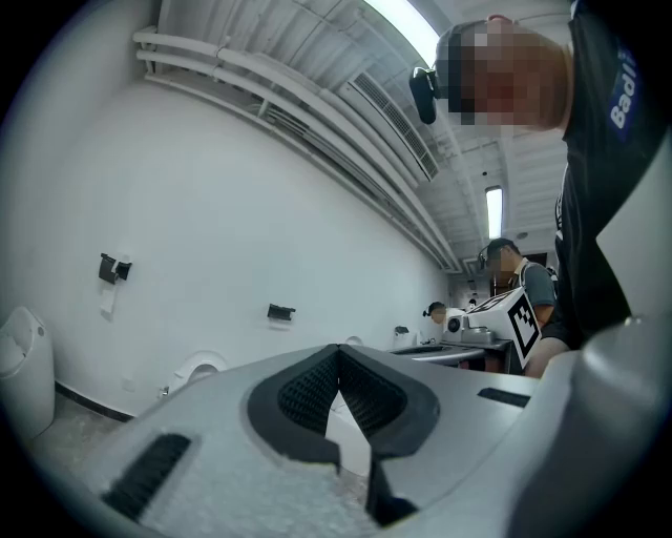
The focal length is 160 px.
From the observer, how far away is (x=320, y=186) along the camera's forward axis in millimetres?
1478

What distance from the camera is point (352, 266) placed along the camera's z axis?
5.375 feet

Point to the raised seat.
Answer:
(200, 371)

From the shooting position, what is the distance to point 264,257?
1.09 meters

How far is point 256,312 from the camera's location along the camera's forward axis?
3.340 ft

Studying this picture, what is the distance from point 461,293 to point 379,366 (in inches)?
216.17

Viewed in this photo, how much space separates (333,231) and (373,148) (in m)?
0.86

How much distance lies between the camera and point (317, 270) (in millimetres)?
1368

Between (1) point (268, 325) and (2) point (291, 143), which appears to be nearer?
(1) point (268, 325)

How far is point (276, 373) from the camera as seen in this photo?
6.6 cm

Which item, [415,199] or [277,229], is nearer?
[277,229]

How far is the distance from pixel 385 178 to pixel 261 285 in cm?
161.4

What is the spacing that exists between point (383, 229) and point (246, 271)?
176.0 cm

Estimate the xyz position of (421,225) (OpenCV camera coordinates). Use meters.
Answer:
(1.246, -0.615, 2.111)

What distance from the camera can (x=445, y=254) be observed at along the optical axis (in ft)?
9.37

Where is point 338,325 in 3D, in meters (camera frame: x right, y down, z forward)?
(0.024, 0.547, 1.449)

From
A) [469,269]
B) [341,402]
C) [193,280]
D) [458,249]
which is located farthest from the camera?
[469,269]

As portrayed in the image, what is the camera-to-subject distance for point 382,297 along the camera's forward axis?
6.302 ft
